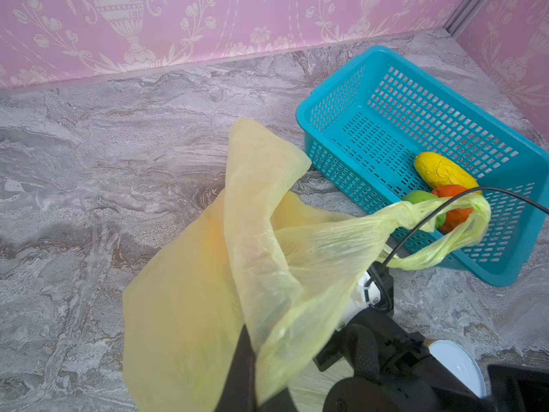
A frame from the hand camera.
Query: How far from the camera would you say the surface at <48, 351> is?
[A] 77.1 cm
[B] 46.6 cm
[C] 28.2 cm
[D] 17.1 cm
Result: C
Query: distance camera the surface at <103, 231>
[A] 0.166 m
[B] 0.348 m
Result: B
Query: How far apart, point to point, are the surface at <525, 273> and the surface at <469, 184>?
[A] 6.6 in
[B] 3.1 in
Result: A
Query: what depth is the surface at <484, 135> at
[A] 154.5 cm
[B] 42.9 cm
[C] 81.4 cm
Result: B
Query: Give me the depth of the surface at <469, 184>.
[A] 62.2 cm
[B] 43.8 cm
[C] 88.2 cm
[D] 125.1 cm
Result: B
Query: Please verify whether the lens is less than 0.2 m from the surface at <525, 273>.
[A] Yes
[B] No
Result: B
